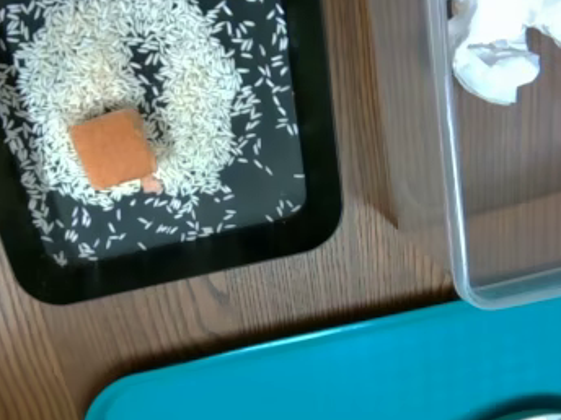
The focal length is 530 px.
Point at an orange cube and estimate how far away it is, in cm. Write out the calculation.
Position in the image: (108, 139)
Endpoints: (102, 115), (124, 182)
Size in pixels = √((124 − 102)² + (182 − 115)²) = 71 px
Real size ≈ 3.6 cm
Depth = focal length × real size / size in pixels = 530 × 3.6 / 71 = 26.9 cm
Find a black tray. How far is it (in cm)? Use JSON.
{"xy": [268, 240], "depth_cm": 33.1}
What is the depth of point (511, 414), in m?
0.40
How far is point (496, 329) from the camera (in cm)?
37.9
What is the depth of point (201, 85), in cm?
29.8
